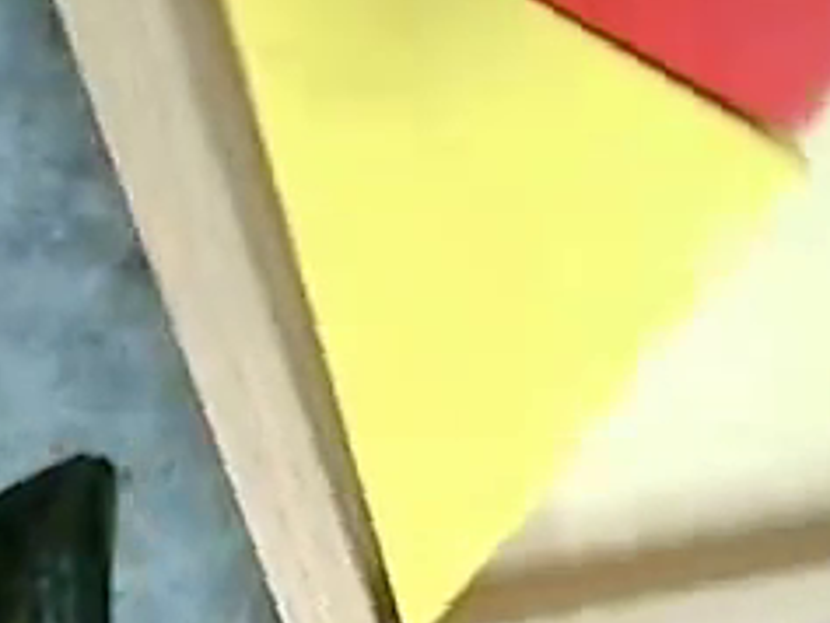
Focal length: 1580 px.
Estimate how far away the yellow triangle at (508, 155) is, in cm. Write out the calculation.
Real size ~ 4.1 cm
Edges: (285, 219), (706, 99)
Size in pixels = sqrt((706 - 285)**2 + (219 - 99)**2) = 438 px
Depth = focal length * real size / size in pixels = 1580 * 4.1 / 438 = 14.8 cm
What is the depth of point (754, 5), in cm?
13.9
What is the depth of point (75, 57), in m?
0.157
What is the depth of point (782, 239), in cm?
15.8
